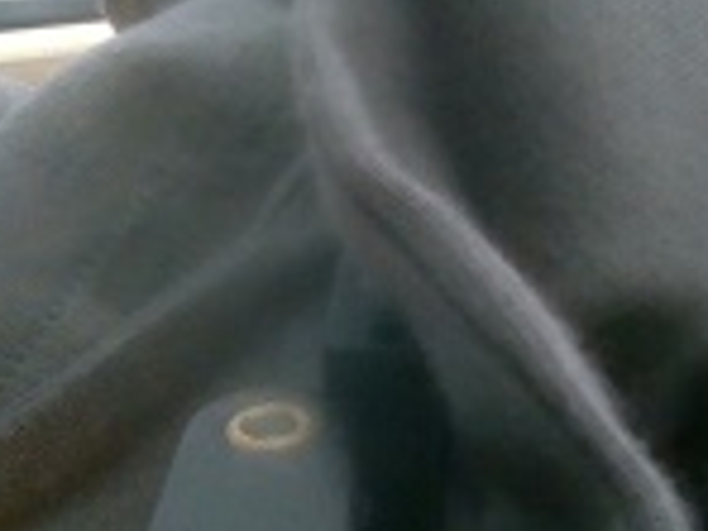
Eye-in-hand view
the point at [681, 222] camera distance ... 7 centimeters
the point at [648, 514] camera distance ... 7 centimeters
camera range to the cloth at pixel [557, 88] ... 7 centimeters
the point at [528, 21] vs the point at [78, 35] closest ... The point at [528, 21]
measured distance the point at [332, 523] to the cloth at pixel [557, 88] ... 3 centimeters
